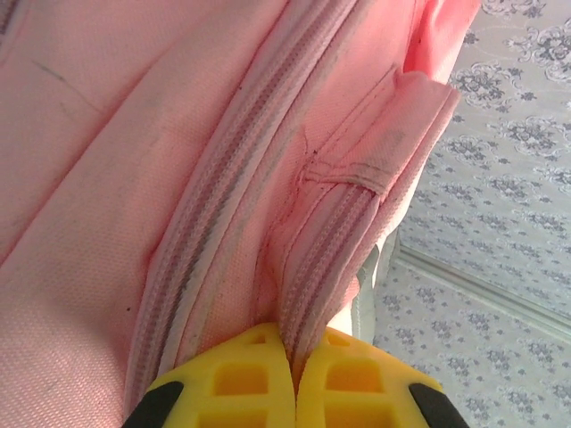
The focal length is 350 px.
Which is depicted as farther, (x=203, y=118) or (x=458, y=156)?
(x=458, y=156)

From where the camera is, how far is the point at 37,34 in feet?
0.203

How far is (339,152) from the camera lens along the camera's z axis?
0.286ft

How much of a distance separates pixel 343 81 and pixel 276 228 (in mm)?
40

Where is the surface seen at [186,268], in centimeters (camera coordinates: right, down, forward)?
(-2.1, 1.1, 7.1)

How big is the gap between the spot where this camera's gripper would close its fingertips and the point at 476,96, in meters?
0.401

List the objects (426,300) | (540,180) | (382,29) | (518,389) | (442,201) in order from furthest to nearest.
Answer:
(426,300) → (518,389) → (442,201) → (540,180) → (382,29)

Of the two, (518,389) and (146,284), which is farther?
(518,389)

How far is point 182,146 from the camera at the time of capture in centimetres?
7.3

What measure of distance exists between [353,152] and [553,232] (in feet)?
1.936

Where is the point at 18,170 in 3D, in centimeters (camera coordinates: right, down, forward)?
(-5.0, -0.8, 6.3)

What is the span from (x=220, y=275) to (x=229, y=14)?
0.179ft

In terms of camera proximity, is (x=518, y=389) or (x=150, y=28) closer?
(x=150, y=28)

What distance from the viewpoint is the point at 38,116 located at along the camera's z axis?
6.4 cm

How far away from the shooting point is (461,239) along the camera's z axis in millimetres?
709

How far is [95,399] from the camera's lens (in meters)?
0.073

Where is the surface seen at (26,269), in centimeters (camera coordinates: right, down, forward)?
(-4.7, 1.0, 6.2)

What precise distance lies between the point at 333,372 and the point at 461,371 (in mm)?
880

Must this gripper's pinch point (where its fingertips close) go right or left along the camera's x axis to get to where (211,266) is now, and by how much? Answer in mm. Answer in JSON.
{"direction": "left", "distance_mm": 18}

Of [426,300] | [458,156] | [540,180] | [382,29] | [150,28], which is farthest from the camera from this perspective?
[426,300]

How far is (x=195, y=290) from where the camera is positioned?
0.071 meters

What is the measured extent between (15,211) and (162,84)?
0.119 feet

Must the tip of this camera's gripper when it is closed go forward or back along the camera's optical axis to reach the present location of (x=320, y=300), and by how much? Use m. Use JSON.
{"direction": "back", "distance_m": 0.021}

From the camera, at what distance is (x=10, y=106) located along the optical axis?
0.062m

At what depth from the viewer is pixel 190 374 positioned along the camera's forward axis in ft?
0.215

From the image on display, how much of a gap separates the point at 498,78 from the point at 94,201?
16.06 inches

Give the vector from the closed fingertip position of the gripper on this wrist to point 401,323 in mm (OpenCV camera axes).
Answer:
(279, 237, 780)
